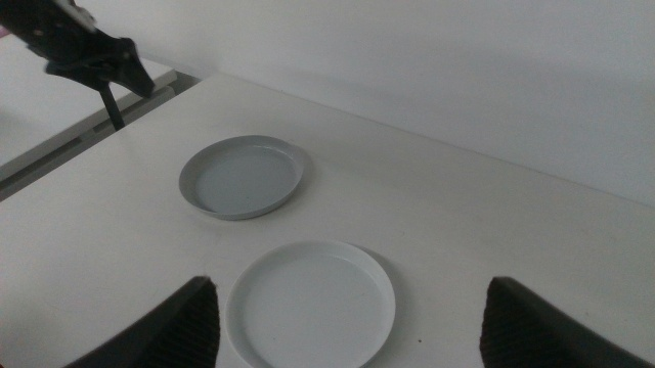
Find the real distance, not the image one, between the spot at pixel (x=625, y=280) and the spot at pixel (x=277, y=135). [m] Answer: That's roughly 0.529 meters.
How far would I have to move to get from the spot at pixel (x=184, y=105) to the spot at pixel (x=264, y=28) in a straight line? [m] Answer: 0.216 meters or so.
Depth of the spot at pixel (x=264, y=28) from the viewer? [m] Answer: About 0.813 meters.
